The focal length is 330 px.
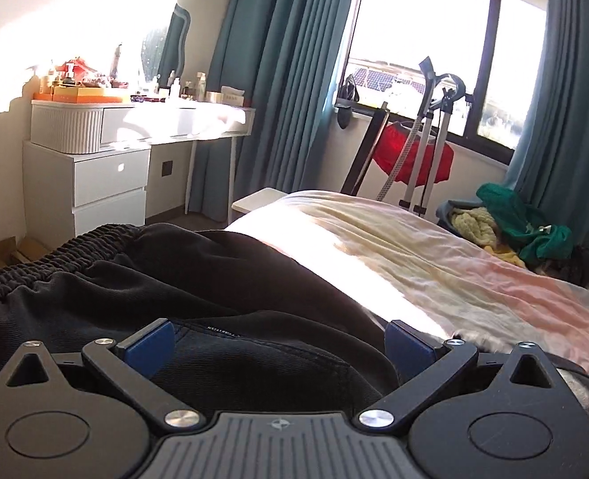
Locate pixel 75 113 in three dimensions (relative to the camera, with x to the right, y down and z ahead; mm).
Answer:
(-663, -390, 804)

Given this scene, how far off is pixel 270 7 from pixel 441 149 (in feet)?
4.509

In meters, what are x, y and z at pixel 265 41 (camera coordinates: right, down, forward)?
(-0.162, -1.196, 1.765)

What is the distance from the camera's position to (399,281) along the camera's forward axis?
51.7cm

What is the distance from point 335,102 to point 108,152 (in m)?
1.315

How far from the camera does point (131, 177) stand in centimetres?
109.2

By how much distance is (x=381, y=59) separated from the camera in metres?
1.816

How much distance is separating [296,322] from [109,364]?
208 millimetres

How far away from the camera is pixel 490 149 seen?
165.2 cm

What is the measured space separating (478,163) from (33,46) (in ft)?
7.248

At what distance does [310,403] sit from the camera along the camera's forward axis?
205mm

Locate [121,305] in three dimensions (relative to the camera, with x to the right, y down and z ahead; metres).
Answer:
(-0.128, 0.049, 0.221)

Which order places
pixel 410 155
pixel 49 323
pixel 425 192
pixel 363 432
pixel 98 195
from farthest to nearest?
1. pixel 410 155
2. pixel 425 192
3. pixel 98 195
4. pixel 49 323
5. pixel 363 432

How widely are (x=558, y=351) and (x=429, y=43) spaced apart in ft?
6.243

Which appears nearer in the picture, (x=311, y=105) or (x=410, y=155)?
(x=410, y=155)

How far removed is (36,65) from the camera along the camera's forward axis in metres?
0.836

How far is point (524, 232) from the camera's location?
137.4 centimetres

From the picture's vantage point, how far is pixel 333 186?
1.953m

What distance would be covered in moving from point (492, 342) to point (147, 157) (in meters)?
1.201

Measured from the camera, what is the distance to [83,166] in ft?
2.854

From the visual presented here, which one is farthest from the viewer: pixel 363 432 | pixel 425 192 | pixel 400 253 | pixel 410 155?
pixel 410 155

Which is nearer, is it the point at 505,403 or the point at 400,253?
the point at 505,403

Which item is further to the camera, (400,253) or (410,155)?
(410,155)
